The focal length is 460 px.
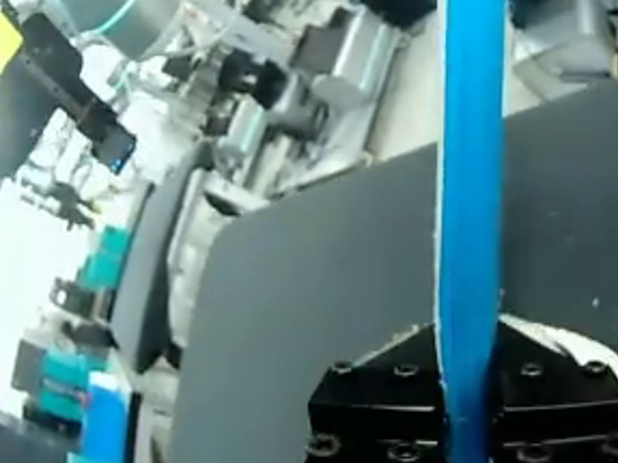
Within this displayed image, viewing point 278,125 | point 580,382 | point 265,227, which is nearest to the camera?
point 580,382

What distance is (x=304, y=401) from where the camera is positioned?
337 mm

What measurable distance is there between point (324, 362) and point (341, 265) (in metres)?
0.076

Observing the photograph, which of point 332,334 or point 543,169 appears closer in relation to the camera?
point 543,169

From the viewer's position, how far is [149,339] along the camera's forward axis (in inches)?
47.76

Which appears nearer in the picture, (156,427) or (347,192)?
(347,192)

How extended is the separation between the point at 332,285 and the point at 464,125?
11.36 inches

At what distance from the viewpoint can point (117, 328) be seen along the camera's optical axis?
1.826 metres

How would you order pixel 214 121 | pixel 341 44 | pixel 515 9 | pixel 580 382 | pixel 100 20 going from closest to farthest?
pixel 580 382, pixel 100 20, pixel 515 9, pixel 341 44, pixel 214 121

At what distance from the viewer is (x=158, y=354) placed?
1.221 m

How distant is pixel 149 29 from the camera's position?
1.528 feet

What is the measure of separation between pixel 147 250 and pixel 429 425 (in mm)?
1591

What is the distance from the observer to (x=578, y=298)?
17.0 centimetres

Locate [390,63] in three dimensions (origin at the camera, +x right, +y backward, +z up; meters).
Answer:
(0.352, -1.959, 0.763)

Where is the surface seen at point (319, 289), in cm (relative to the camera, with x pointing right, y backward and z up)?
(0.8, -37.2, -4.7)

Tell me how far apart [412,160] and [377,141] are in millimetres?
1617

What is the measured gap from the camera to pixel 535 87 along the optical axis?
2.973 feet

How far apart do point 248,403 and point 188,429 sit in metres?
0.209

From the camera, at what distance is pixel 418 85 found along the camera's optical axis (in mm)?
1776

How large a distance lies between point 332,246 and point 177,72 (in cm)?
342.5

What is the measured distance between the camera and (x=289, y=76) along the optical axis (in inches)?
90.82

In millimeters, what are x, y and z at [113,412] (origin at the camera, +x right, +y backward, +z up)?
(-659, -1270, -566)

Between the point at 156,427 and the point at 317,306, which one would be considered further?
the point at 156,427
